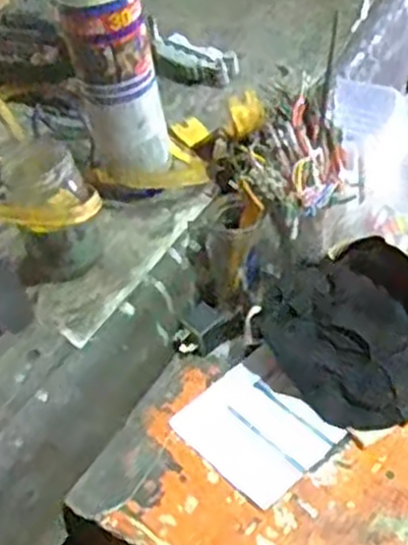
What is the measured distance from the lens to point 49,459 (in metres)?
0.59

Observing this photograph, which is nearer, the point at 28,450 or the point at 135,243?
the point at 28,450

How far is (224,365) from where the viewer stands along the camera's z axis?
0.68 metres

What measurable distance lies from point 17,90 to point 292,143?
1.131 ft

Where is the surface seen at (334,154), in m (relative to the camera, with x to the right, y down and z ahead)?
(0.117, -0.106, 0.694)

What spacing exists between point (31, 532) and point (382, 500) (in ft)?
0.82

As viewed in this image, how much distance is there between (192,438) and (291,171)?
23.5 cm

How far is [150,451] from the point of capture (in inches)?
24.65

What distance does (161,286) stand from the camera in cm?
66.5

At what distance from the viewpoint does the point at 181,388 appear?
2.186 ft

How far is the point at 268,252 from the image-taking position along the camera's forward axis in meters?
0.67

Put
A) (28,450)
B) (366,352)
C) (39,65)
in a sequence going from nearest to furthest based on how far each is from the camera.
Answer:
(28,450), (366,352), (39,65)

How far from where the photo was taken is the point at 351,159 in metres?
0.70

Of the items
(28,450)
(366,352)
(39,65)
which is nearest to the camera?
(28,450)

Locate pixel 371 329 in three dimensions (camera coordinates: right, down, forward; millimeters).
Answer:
(138, 46, 649)

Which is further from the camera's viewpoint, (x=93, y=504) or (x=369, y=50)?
(x=369, y=50)

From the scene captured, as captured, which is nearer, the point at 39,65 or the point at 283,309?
the point at 283,309

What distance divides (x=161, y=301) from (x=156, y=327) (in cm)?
2.3

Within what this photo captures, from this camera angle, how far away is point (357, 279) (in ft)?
2.17

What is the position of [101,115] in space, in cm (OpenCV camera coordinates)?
(-8.8, -13.5, 66.9)

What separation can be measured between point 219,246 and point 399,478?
23.2 centimetres

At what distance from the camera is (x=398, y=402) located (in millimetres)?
613

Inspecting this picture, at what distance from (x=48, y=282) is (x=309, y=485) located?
0.852 ft
